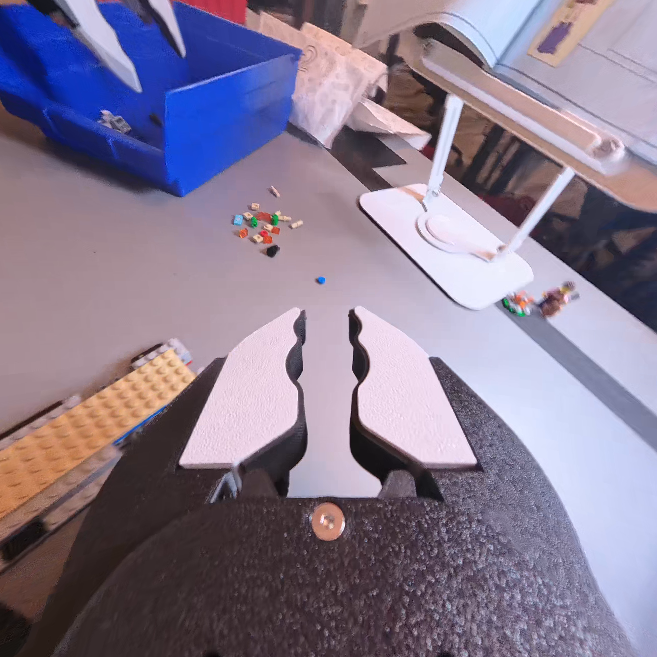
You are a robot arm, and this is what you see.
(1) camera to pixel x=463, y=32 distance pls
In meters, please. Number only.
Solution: 0.211
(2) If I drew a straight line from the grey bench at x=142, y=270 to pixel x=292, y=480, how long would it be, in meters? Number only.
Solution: 0.223
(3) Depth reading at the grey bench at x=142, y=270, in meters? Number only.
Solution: 0.252
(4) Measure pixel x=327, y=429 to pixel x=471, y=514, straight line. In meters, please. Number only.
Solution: 0.160
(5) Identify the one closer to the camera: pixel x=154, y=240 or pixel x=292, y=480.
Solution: pixel x=292, y=480
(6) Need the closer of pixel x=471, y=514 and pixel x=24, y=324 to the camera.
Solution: pixel x=471, y=514
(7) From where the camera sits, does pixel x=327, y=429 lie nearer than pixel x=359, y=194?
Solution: yes
